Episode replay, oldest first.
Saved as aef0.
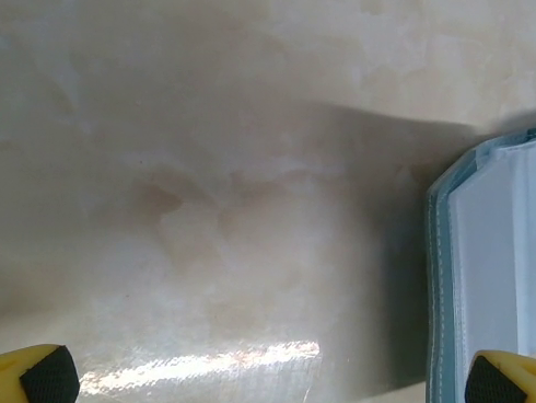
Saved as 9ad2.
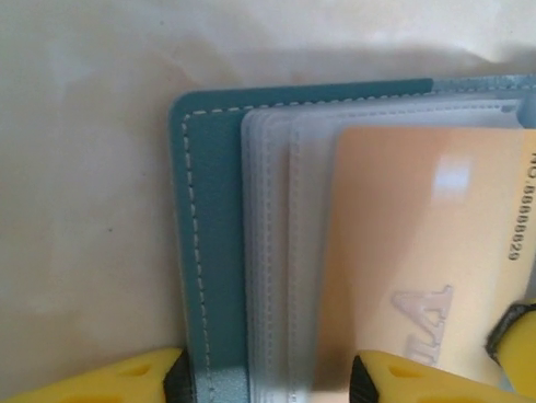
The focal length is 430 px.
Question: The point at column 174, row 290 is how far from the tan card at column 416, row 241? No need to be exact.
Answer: Approximately 5 centimeters.

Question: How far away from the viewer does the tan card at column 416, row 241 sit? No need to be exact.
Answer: Approximately 9 centimeters.

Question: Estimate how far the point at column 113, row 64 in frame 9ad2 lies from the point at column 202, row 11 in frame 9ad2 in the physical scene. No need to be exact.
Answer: Approximately 2 centimeters.

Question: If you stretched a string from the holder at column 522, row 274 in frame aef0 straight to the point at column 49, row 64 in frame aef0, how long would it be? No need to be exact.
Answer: Approximately 19 centimeters.

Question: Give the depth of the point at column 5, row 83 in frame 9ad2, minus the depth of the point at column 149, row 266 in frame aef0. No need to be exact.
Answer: -5 centimeters.

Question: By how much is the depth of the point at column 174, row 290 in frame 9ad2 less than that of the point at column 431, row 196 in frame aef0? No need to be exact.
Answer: 4 centimeters.

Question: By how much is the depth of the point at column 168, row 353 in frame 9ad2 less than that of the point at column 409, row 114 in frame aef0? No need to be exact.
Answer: 7 centimeters.

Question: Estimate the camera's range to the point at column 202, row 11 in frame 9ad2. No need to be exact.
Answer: Approximately 7 centimeters.

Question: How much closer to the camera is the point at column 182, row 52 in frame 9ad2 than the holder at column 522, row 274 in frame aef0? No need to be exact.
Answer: 11 centimeters.

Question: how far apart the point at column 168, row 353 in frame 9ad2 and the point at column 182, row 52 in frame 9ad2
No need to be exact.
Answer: Approximately 6 centimeters.

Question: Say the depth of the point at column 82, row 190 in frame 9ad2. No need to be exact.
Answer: Approximately 7 centimeters.

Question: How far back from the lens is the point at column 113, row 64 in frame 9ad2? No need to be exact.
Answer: Approximately 7 centimeters.

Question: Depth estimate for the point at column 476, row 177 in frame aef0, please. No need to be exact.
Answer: Approximately 14 centimeters.

